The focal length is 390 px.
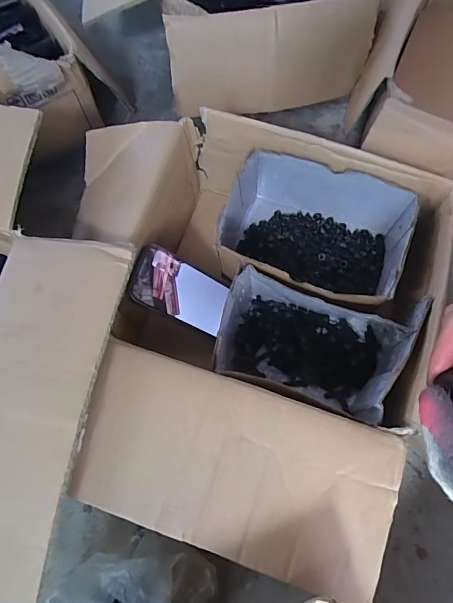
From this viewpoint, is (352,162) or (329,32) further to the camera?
(329,32)

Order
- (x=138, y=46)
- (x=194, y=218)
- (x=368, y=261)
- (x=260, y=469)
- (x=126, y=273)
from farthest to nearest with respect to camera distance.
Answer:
(x=138, y=46) > (x=194, y=218) > (x=368, y=261) > (x=126, y=273) > (x=260, y=469)

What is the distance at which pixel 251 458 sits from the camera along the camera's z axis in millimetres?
328

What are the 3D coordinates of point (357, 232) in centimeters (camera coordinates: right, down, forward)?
(18.2, -9.6, 53.4)

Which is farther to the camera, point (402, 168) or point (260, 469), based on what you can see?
point (402, 168)

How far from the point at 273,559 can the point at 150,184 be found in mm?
379

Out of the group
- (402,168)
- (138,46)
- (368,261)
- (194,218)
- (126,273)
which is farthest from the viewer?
(138,46)

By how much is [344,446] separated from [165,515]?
160 mm

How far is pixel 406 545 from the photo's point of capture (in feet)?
1.386

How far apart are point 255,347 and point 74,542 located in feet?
0.982

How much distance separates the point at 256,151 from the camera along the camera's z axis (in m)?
0.467

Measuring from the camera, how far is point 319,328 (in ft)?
1.581

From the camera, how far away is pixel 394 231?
49.6cm

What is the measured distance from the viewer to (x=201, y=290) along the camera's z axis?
18.55 inches

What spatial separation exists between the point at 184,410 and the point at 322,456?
125 millimetres

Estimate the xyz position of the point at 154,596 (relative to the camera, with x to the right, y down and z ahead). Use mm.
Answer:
(-64, 263, 340)

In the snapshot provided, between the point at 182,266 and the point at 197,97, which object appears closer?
the point at 182,266

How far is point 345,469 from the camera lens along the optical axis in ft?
1.052

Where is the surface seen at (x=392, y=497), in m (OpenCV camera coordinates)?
(0.138, 0.162, 0.316)

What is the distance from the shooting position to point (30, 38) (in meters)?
0.568

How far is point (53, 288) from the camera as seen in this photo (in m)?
0.367

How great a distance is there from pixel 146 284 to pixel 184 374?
12.4 centimetres

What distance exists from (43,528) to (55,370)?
121 mm
